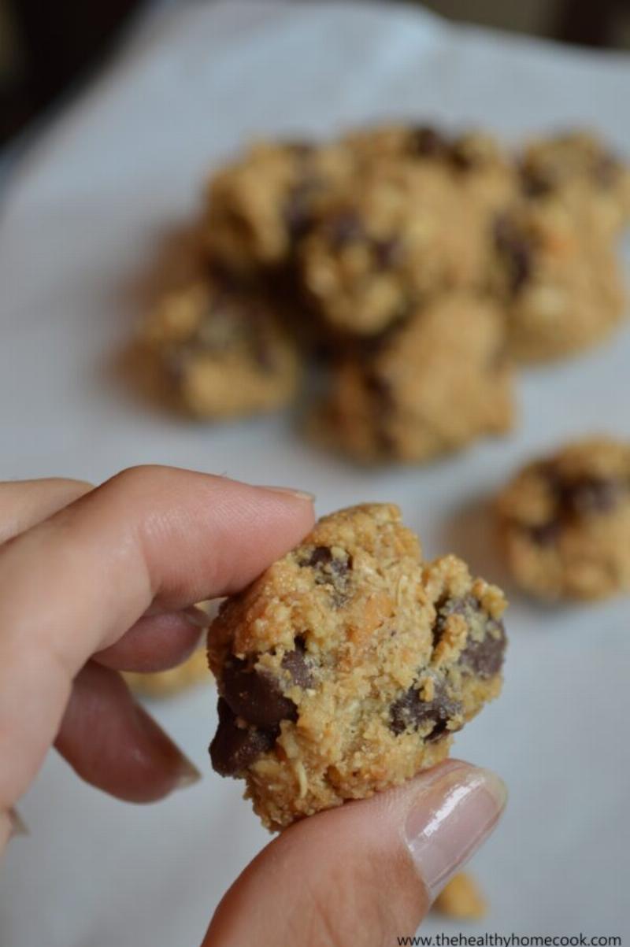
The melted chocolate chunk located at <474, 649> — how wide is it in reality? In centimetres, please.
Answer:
0.8 centimeters
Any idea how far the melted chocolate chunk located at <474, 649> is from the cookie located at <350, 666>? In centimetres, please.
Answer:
1.5 centimeters
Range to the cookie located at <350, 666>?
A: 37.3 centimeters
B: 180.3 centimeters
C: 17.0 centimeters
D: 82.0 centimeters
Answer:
C: 17.0 centimeters
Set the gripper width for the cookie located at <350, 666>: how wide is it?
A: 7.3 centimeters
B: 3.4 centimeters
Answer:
B: 3.4 centimeters
